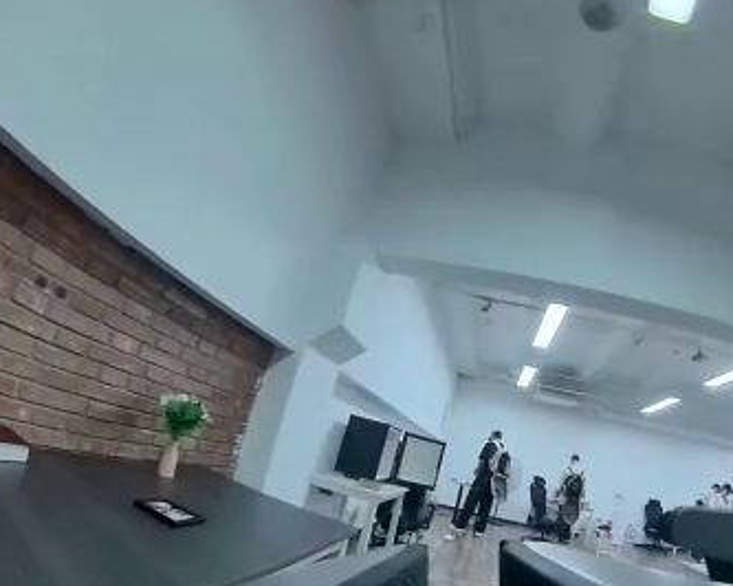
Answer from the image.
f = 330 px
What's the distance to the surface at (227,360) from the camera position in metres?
1.58
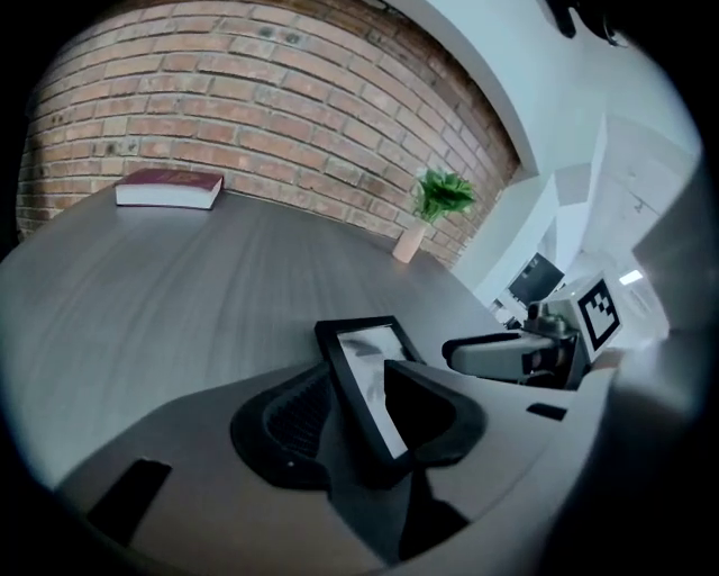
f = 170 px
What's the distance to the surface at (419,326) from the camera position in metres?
0.26
